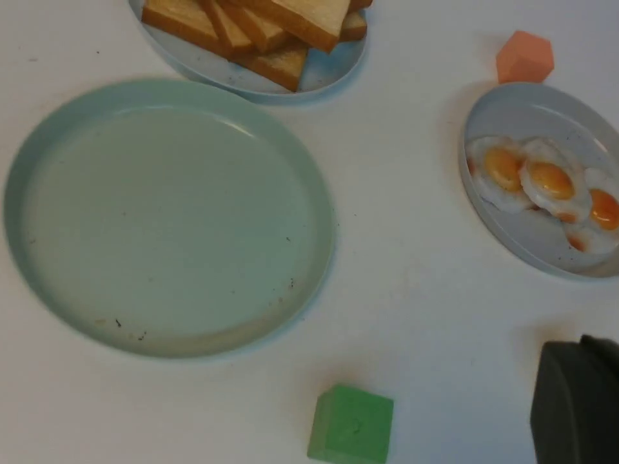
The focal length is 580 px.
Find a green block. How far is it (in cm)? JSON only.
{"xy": [355, 413], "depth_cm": 29.9}
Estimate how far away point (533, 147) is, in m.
0.491
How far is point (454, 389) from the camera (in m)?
0.369
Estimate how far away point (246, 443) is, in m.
0.308
